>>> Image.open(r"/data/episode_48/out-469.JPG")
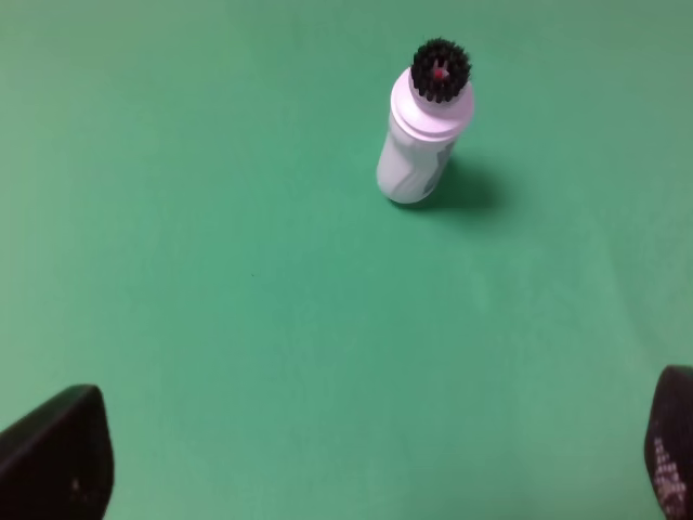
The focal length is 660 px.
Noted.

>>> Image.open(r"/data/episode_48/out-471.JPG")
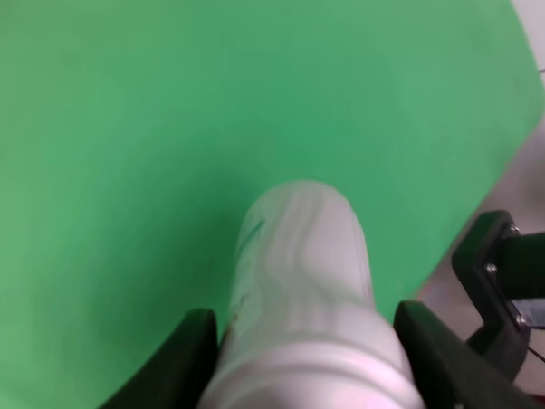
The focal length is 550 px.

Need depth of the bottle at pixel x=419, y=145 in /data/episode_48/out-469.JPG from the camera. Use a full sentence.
The bottle at pixel x=419, y=145 in /data/episode_48/out-469.JPG lies at roughly 32.7 centimetres from the camera.
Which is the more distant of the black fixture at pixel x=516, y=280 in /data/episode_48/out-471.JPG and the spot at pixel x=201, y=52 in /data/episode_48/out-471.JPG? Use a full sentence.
Ranking the black fixture at pixel x=516, y=280 in /data/episode_48/out-471.JPG and the spot at pixel x=201, y=52 in /data/episode_48/out-471.JPG by depth, the farther comes out as the black fixture at pixel x=516, y=280 in /data/episode_48/out-471.JPG.
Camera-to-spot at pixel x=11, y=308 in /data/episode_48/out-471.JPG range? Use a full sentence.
As far as I can tell, the spot at pixel x=11, y=308 in /data/episode_48/out-471.JPG is 32.3 centimetres from the camera.
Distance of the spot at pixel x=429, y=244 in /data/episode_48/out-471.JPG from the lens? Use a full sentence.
The camera depth at the spot at pixel x=429, y=244 in /data/episode_48/out-471.JPG is 56.0 centimetres.
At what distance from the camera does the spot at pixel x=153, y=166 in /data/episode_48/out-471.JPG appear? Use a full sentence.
The spot at pixel x=153, y=166 in /data/episode_48/out-471.JPG appears at a camera distance of 38.7 centimetres.
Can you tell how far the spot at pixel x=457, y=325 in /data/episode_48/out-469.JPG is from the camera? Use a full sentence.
Relative to the camera, the spot at pixel x=457, y=325 in /data/episode_48/out-469.JPG sits at a depth of 41.8 centimetres.
